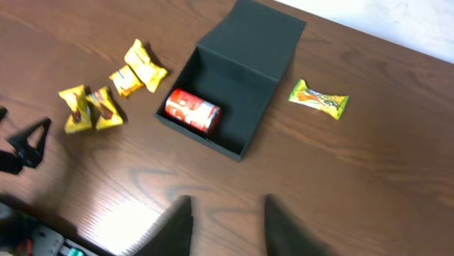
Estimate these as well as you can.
Prompt: How far left/right must the TCP travel to sit in line with the box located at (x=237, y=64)?
Response: Right by 2.4cm

Prompt: To center the gripper on the can, go left or right?
Response: Left

Prompt: Would the gripper still be short of the can after advancing 20cm in the direction it points?
Response: Yes

Prompt: Give me the depth of the box.
Response: 49.7cm

